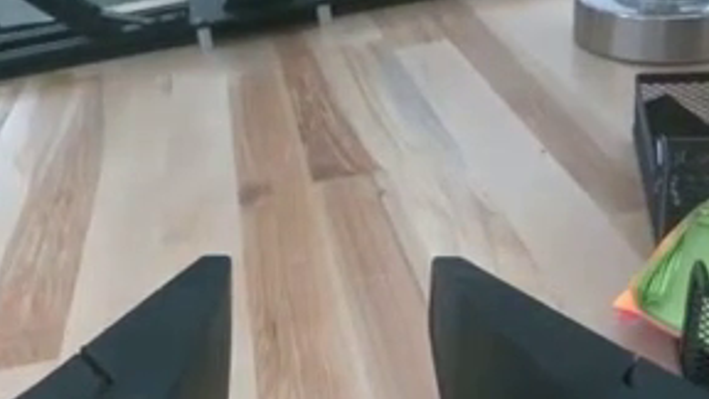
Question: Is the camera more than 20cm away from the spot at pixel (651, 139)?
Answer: yep

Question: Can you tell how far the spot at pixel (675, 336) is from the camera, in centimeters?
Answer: 31.2cm

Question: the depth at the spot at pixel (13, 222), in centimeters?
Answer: 46.0cm

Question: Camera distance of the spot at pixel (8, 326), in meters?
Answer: 0.376m

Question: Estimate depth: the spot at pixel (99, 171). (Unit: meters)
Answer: 0.505m

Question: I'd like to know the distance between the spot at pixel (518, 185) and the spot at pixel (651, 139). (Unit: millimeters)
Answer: 69mm

